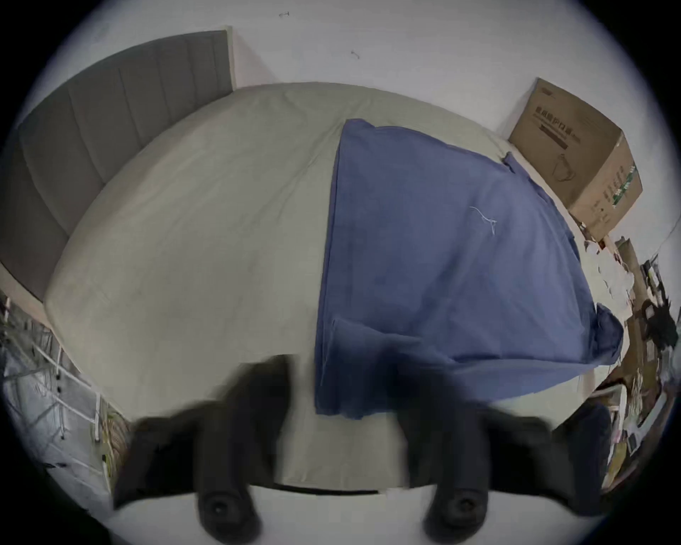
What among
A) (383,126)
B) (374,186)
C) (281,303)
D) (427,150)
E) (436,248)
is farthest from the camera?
(383,126)

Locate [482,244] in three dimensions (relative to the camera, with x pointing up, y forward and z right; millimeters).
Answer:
(37, 217, 181)

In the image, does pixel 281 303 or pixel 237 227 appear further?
pixel 237 227

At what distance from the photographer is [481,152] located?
394mm

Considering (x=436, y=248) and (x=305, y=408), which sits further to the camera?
(x=436, y=248)

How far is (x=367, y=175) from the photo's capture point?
246mm

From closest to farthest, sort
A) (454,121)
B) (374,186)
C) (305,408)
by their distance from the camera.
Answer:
(305,408) < (374,186) < (454,121)

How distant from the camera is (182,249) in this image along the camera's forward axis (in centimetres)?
16.7

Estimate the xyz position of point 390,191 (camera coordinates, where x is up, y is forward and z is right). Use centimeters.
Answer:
(10.2, 23.4, 6.2)

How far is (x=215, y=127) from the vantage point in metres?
0.321

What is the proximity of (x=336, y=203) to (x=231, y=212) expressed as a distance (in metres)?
0.117

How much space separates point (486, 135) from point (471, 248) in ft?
2.657

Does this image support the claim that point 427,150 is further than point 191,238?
Yes

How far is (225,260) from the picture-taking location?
16.7cm

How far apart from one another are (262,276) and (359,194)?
145 millimetres

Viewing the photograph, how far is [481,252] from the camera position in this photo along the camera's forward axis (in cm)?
21.1

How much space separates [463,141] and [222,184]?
1.911ft

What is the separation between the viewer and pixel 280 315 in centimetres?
14.9

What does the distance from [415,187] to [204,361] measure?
0.302m

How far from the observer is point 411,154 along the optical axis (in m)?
0.284

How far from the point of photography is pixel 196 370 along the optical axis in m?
0.117

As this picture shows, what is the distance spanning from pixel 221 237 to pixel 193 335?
99 millimetres

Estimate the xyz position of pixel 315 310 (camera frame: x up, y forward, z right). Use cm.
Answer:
(-2.9, 15.3, -2.0)
